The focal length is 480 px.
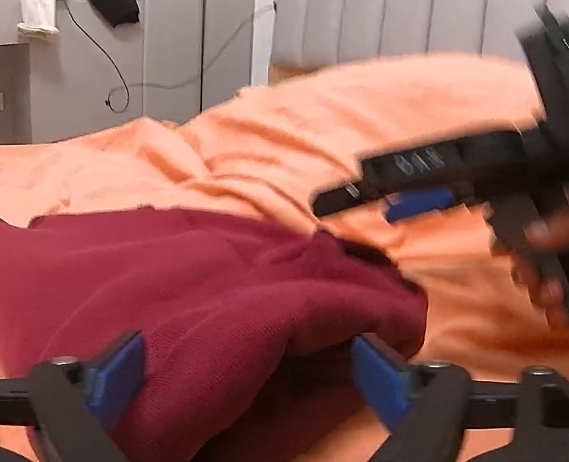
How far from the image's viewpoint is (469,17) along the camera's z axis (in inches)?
41.62

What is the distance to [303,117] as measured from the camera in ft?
2.080

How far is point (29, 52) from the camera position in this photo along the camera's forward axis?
1.496 metres

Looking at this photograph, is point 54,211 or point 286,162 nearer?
point 54,211

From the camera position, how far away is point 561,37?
0.628ft

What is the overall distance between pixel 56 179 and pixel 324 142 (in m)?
0.332

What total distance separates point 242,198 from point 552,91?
310 millimetres

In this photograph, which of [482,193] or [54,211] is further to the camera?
[54,211]

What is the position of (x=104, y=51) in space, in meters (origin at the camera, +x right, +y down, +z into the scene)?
(-0.684, -0.694, 1.646)

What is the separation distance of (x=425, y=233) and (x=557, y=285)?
0.234 metres

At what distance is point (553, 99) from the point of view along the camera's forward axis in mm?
204

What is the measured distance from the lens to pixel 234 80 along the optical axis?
6.764 ft

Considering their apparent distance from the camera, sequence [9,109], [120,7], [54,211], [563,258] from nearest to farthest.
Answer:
[563,258] < [54,211] < [120,7] < [9,109]

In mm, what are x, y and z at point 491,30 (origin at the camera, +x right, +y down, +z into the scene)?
(516, -491, 1020)

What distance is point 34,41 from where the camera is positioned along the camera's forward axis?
147.5 cm

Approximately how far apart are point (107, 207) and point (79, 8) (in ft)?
4.782

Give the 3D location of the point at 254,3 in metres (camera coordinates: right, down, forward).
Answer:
(-0.124, -1.040, 2.004)

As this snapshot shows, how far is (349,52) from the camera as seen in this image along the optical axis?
1.359 metres

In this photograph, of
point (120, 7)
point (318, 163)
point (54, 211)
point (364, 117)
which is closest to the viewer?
point (54, 211)

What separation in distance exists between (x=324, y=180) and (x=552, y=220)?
0.295 metres

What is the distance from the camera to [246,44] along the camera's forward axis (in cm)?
204.2

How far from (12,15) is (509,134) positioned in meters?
1.760

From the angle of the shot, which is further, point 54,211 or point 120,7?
point 120,7
